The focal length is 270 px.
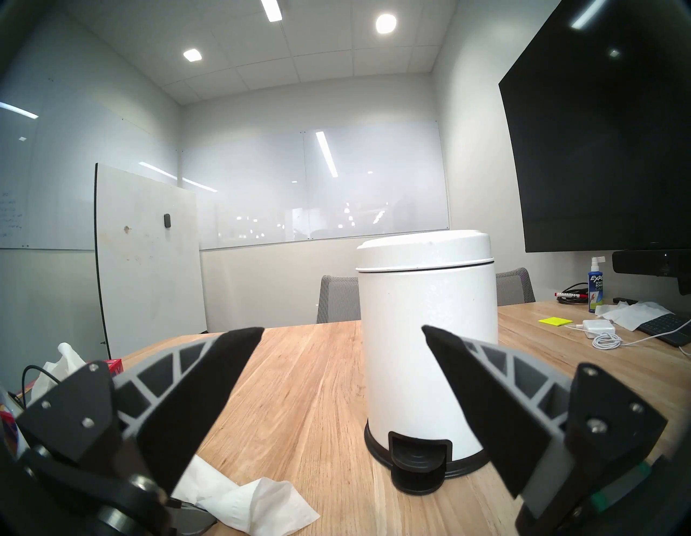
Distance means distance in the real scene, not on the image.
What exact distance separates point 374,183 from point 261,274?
1597mm

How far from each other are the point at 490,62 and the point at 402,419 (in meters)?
2.210

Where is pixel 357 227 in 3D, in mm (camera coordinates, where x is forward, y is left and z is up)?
(2831, -173, 377)

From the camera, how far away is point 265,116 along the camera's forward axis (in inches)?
114.86

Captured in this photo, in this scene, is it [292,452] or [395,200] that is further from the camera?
[395,200]

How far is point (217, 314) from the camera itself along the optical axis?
115.66 inches

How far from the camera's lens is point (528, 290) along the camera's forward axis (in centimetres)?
113.1

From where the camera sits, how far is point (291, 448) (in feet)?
1.075

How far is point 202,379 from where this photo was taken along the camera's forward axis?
75mm

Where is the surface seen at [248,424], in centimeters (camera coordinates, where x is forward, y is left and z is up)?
(38.7, 14.8, -25.8)

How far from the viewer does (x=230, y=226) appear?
292.7 cm

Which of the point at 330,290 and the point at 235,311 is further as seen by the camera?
the point at 235,311

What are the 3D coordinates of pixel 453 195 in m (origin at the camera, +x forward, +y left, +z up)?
(2.588, -1.132, 0.674)

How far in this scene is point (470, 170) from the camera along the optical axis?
2.141m

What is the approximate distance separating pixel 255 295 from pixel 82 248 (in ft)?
5.466

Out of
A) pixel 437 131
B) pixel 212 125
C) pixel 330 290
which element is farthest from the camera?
pixel 212 125

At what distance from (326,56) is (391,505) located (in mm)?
3261

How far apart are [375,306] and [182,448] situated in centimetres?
24.2

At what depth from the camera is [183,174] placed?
117.48 inches

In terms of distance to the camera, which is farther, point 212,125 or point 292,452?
point 212,125

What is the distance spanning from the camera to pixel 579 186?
86.5cm

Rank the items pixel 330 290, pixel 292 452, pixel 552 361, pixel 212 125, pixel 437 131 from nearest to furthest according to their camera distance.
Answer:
pixel 292 452, pixel 552 361, pixel 330 290, pixel 437 131, pixel 212 125

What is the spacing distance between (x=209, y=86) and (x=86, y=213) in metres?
1.994
